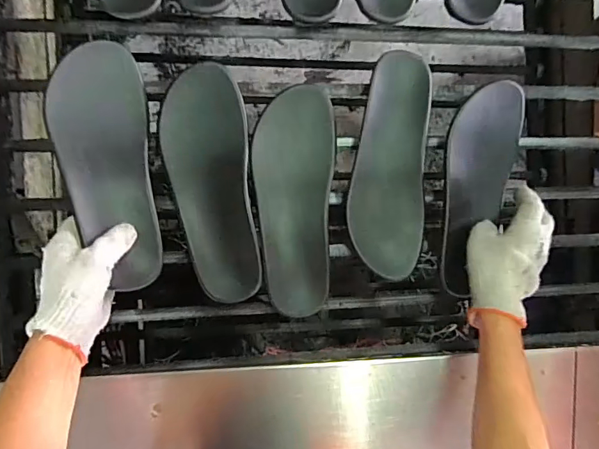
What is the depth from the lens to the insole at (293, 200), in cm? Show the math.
Edges: (293, 86), (293, 317)
Actual size across the line of sight ≈ 26.9 cm
Apparent size = 317 - 86 = 231 px
Focal length ≈ 450 px
Depth = focal length * actual size / apparent size = 450 * 26.9 / 231 = 52.4 cm
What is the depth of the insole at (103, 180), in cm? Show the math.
Edges: (87, 41), (116, 291)
Actual size across the line of sight ≈ 26.1 cm
Apparent size = sqrt((116 - 87)^2 + (291 - 41)^2) = 252 px
Depth = focal length * actual size / apparent size = 450 * 26.1 / 252 = 46.6 cm
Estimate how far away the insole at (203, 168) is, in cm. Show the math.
Edges: (198, 63), (221, 303)
Actual size across the line of sight ≈ 26.6 cm
Apparent size = sqrt((221 - 198)^2 + (303 - 63)^2) = 241 px
Depth = focal length * actual size / apparent size = 450 * 26.6 / 241 = 49.7 cm
